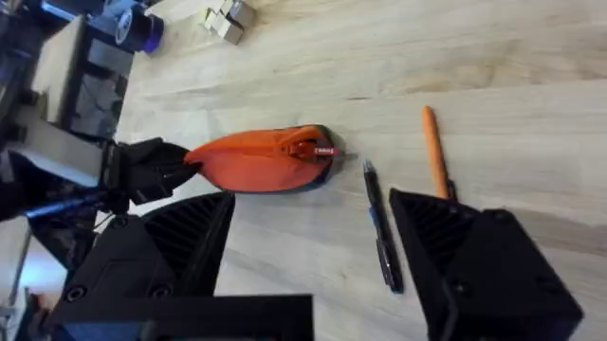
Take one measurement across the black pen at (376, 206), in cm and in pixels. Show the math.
Physical size ≈ 14.6 cm
Edge pixels: (366, 159), (396, 293)
Apparent size = √((396 - 366)² + (293 - 159)²) = 137 px
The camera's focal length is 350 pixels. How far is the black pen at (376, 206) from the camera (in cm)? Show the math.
Depth = focal length · physical size / apparent size = 350 · 14.6 / 137 = 37.3 cm
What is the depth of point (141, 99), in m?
0.884
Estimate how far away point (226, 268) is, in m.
0.536
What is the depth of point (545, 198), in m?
0.279
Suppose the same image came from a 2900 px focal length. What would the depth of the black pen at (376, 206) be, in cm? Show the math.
Depth = focal length · physical size / apparent size = 2900 · 14.6 / 137 = 309.1 cm
